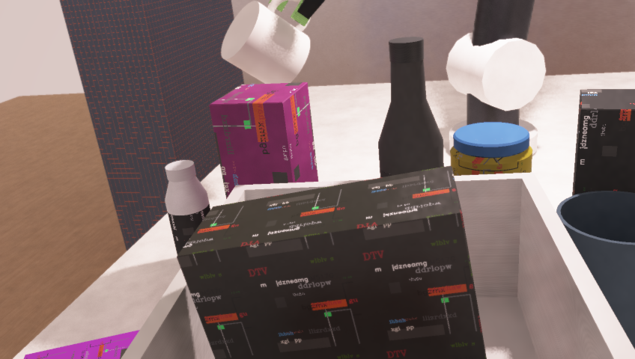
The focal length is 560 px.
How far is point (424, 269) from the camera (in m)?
0.290
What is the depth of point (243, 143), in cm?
53.4
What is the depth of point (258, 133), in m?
0.526
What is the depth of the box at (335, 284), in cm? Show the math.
True size ≈ 15.4 cm
Edges: (196, 308), (470, 261)
Size in the image = sqrt((470 - 196)^2 + (308 - 261)^2) = 278 px
Distance = focal length * true size / size in the image = 560 * 15.4 / 278 = 31.0 cm
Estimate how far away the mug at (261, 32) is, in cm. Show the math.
True size ≈ 10.8 cm
Edges: (235, 17), (305, 59)
Size in the image = sqrt((305 - 235)^2 + (59 - 17)^2) = 82 px
Distance = focal length * true size / size in the image = 560 * 10.8 / 82 = 73.8 cm
